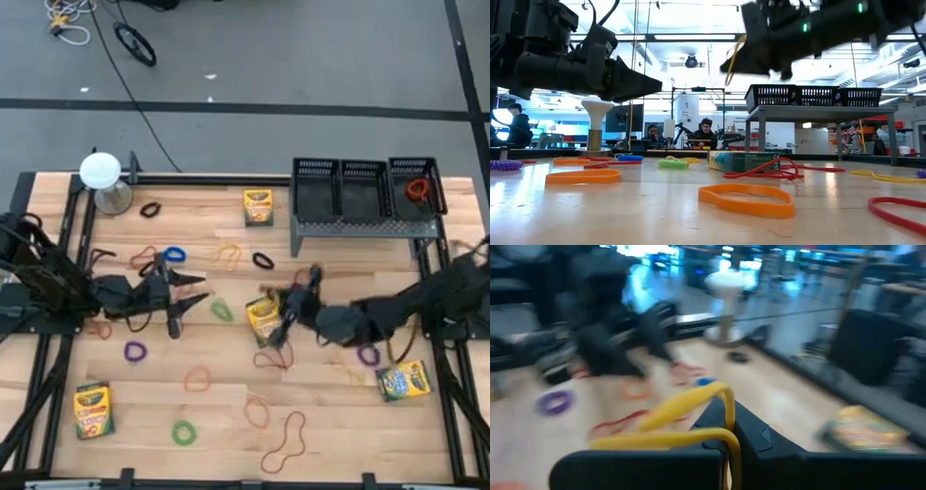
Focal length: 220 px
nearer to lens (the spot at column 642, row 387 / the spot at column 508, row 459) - The spot at column 508, row 459.
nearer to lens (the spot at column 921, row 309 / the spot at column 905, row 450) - The spot at column 905, row 450.
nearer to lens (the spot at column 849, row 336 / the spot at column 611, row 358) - The spot at column 611, row 358.
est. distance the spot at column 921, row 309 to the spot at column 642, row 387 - 2.779 metres.
